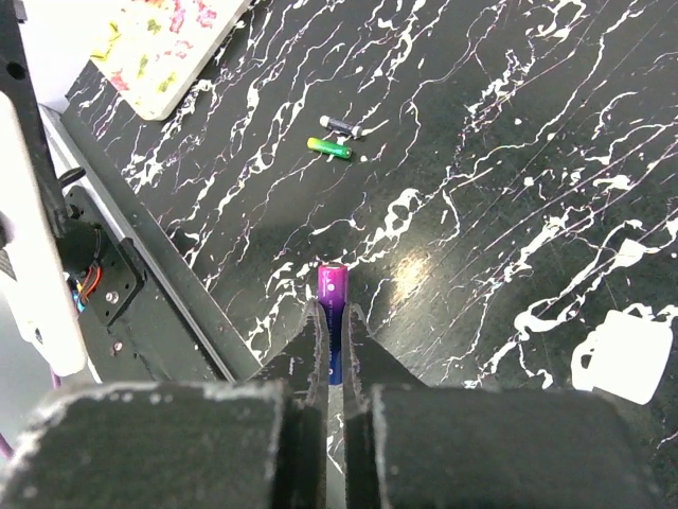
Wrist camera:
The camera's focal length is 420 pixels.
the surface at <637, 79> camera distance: 0.281m.
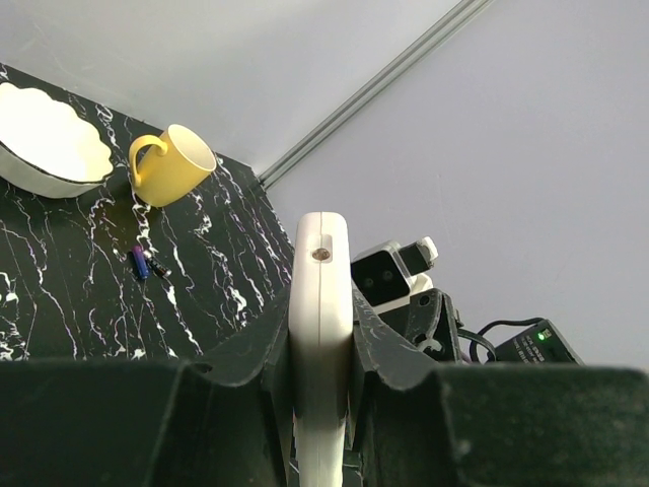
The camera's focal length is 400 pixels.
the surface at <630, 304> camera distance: 0.654m.
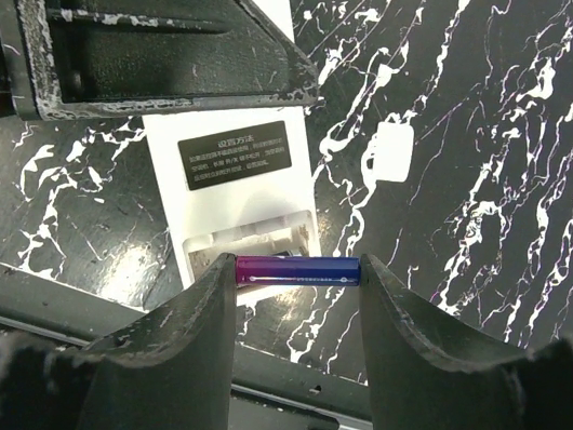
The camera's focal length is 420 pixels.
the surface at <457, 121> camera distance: 0.384m.
